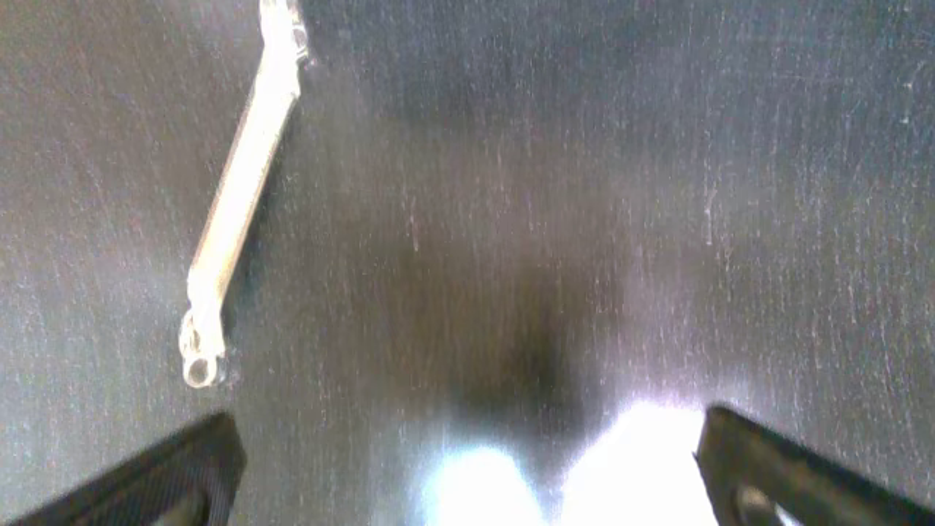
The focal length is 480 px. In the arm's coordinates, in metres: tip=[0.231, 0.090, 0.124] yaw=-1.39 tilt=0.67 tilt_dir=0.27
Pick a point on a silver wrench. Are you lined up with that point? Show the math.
Silver wrench: at (241, 176)
Spot straight below the gripper: (492, 399)
Error right in the picture ~ -0.131 m
Error up in the picture ~ 0.107 m
Picture right, in the arm's axes = (cos(yaw), sin(yaw)) = (cos(-1.39), sin(-1.39)) = (0.180, -0.984)
Picture up, in the arm's axes = (-sin(yaw), cos(yaw)) = (0.984, 0.180)
Move = error right * picture right + error up * picture up = -0.131 * (0.180, -0.984) + 0.107 * (0.984, 0.180) = (0.082, 0.148) m
New position = tip + move = (0.231, 0.090) + (0.082, 0.148) = (0.313, 0.238) m
Length of the move = sqrt(0.082**2 + 0.148**2) = 0.169 m
Lined up (within 0.02 m)? 0.169 >= 0.02, so no
